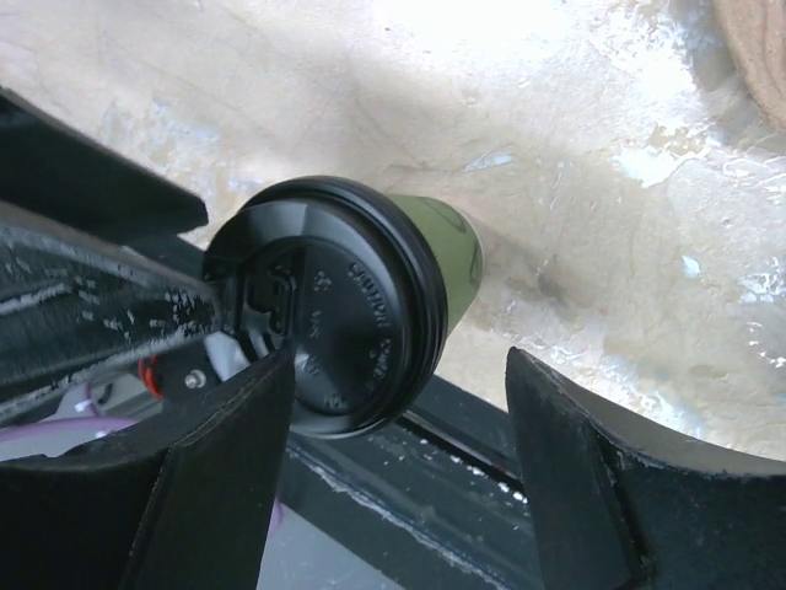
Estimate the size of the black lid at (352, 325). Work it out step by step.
True size ≈ 8.1 cm
Edges: (264, 191), (405, 405)
Size in pixels = sqrt((405 - 264)^2 + (405 - 191)^2) = 256 px
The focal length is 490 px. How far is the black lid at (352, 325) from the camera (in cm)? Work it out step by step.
Depth = focal length * true size / size in pixels = 490 * 8.1 / 256 = 15.5 cm
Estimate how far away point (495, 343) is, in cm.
25.5
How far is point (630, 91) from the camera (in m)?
0.200
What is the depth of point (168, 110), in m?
0.305
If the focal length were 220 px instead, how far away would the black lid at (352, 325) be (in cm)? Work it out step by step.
Depth = focal length * true size / size in pixels = 220 * 8.1 / 256 = 7.0 cm
